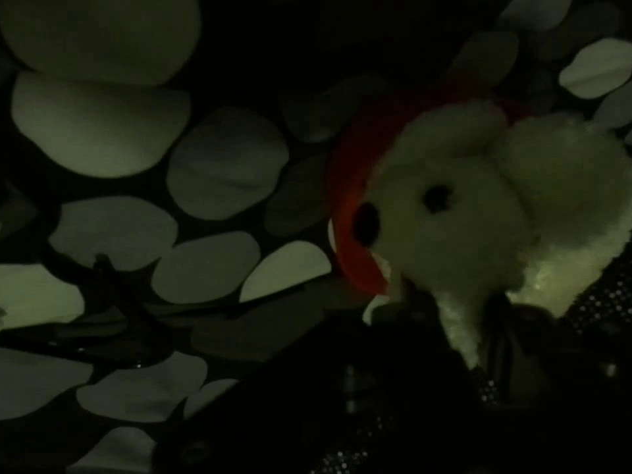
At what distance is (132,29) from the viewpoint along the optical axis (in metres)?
0.15

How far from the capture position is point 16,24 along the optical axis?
0.475 feet

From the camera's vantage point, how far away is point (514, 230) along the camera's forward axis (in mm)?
140

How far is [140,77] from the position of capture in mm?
167

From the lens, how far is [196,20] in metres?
0.16

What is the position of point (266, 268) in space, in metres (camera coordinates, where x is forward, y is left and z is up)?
(0.272, 0.027, -0.017)

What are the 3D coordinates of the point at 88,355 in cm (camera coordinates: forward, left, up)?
(28.7, 12.9, -6.7)

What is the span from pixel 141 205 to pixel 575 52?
0.698 ft

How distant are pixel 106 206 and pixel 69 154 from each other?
0.094 feet

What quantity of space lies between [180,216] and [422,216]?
0.12 m

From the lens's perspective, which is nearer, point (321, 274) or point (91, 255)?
point (91, 255)

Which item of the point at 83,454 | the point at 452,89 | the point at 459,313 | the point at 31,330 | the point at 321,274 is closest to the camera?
the point at 459,313

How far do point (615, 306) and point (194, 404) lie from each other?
1.135 ft

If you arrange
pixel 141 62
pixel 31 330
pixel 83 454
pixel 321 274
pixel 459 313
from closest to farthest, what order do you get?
pixel 459 313 → pixel 141 62 → pixel 31 330 → pixel 321 274 → pixel 83 454

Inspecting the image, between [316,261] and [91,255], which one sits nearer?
[91,255]

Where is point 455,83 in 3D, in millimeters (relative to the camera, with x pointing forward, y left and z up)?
(223, -66, 72)

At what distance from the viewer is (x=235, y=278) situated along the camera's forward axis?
0.878 ft

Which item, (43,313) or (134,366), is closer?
(43,313)

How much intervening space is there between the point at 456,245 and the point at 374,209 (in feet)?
0.09

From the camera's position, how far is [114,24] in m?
0.15

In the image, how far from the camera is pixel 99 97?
0.556ft

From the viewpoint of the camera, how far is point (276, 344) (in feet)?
1.13

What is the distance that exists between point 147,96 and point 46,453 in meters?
0.29
